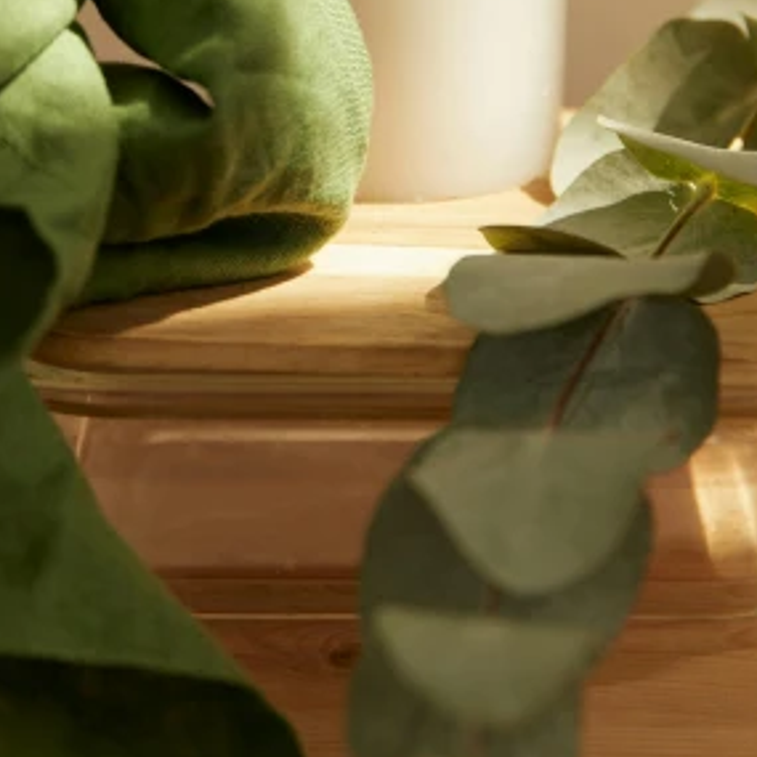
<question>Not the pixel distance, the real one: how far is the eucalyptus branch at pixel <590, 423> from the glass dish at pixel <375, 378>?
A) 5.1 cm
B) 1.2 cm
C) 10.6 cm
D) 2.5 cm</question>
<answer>A</answer>
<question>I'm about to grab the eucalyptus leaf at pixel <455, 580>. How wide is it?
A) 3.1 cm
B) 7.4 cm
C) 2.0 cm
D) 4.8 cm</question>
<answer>D</answer>
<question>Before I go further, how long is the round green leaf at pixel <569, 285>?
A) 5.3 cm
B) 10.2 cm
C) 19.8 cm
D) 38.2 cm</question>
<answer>A</answer>
